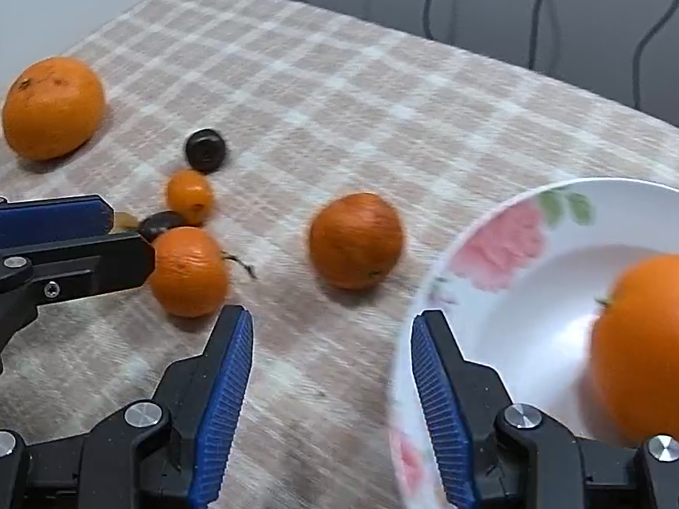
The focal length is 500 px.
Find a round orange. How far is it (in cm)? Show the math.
Pixel: (357, 235)
Endpoints: (309, 257), (401, 227)
Size in the image = sqrt((401 - 309)^2 + (257 - 227)^2) = 97 px
True size: about 3.7 cm
Distance from the camera = focal length * true size / size in the image = 500 * 3.7 / 97 = 19.1 cm
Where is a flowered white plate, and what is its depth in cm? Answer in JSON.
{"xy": [517, 285], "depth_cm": 17.4}
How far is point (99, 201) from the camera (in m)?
0.178
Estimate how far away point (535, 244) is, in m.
0.179
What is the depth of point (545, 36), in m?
0.444
